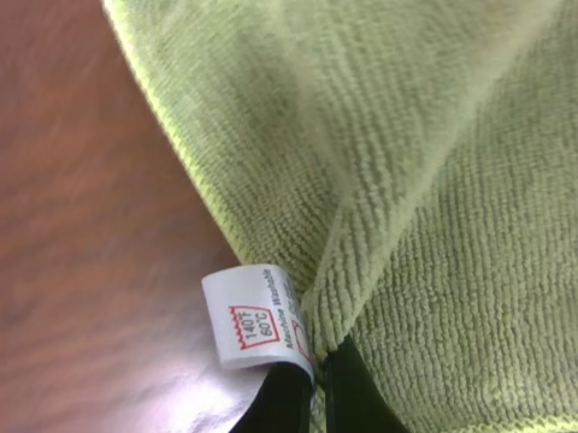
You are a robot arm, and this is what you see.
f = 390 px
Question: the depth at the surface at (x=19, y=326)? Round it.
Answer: Roughly 10 centimetres.

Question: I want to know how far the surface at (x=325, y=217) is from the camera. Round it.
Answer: Roughly 9 centimetres.

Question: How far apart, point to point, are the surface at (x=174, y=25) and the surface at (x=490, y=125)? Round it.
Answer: Roughly 8 centimetres.

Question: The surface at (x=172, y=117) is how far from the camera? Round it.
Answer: Roughly 9 centimetres.

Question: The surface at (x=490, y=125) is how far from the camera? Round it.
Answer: Roughly 9 centimetres.

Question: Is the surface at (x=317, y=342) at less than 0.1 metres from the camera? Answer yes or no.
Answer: Yes.

